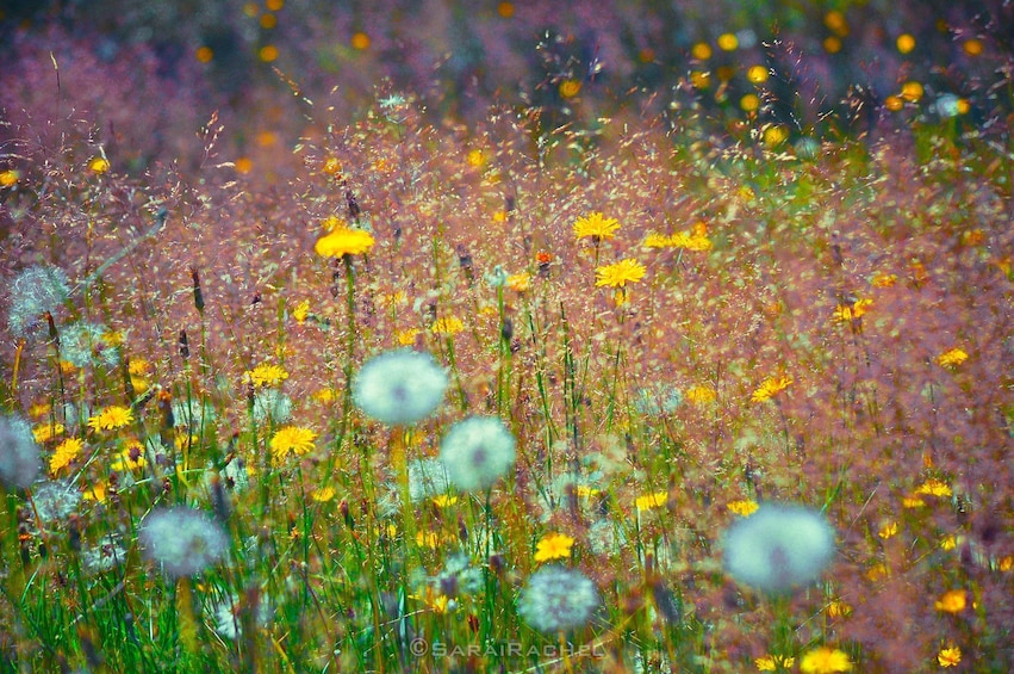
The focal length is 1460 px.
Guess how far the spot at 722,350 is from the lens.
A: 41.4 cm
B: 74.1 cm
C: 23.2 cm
B
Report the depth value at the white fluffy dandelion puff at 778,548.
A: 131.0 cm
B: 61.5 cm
B
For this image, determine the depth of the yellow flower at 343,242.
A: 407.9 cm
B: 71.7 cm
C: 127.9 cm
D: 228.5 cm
B
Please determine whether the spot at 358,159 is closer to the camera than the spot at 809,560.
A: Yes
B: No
B
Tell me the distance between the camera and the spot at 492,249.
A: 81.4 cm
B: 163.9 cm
A
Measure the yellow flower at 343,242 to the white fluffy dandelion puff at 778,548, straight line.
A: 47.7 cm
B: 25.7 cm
B
